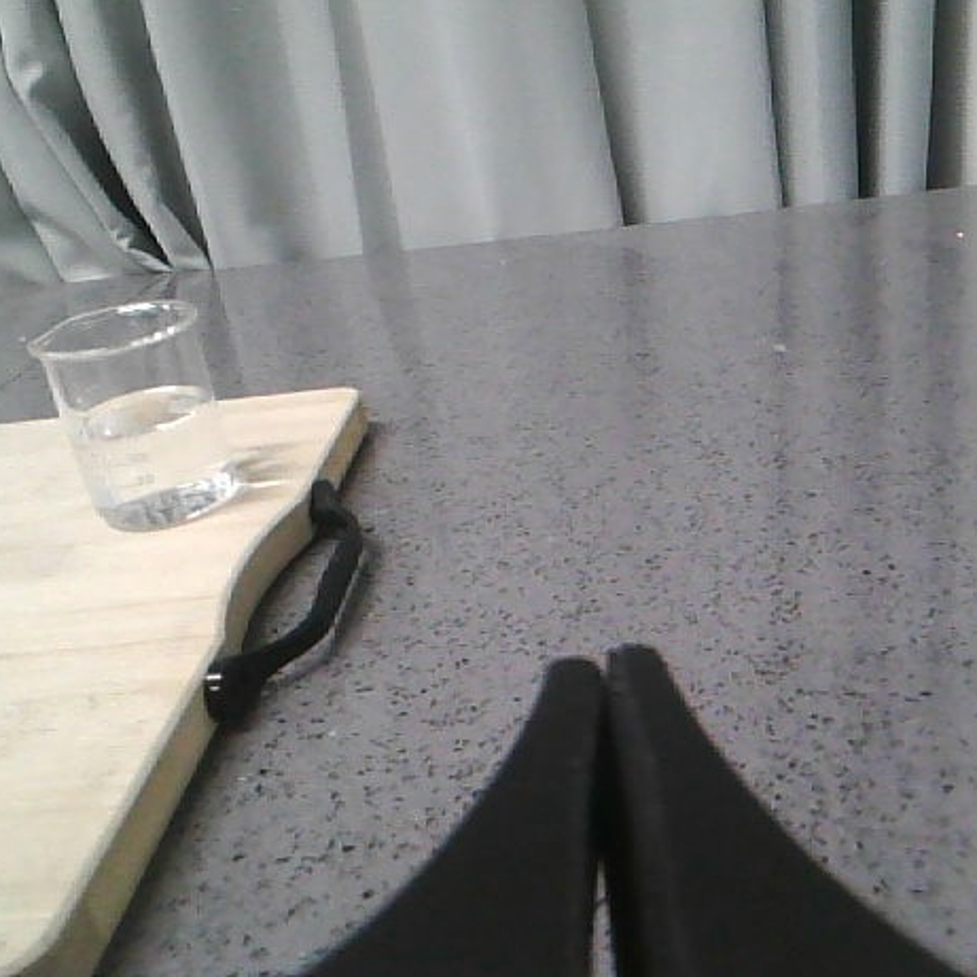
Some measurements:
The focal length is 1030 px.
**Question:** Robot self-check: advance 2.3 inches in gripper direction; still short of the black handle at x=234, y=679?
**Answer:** Yes

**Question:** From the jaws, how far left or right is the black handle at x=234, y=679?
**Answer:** 0.091 meters left or so.

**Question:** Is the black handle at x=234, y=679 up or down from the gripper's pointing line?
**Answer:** Shift down.

